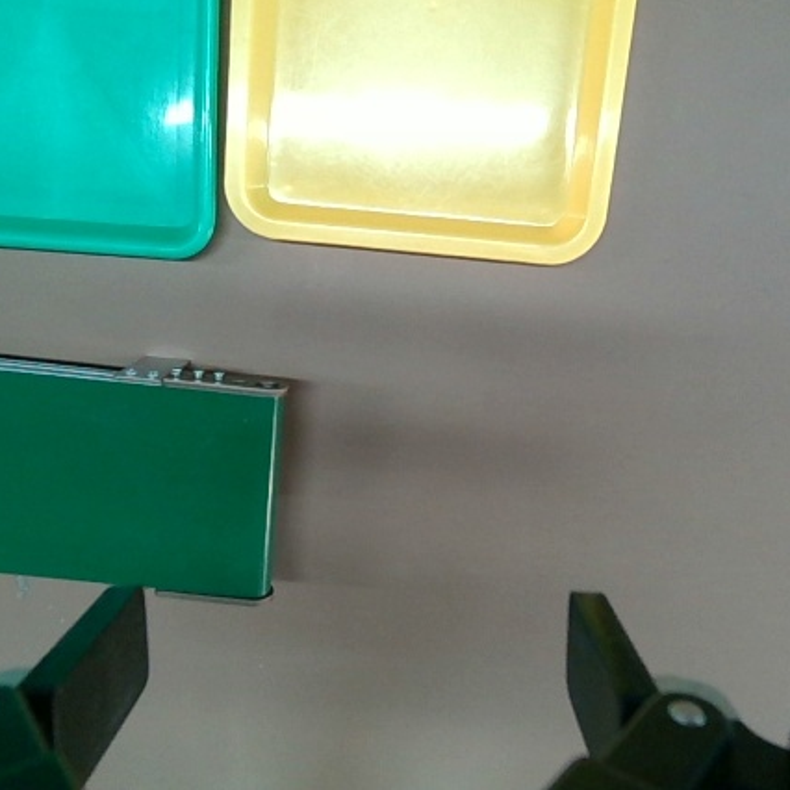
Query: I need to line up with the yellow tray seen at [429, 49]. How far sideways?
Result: right 2.7 cm
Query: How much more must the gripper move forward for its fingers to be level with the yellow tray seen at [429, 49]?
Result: approximately 36.6 cm
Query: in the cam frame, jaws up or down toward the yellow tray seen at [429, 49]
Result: up
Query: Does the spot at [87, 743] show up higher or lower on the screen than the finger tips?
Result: lower
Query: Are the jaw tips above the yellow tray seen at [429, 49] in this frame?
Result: no
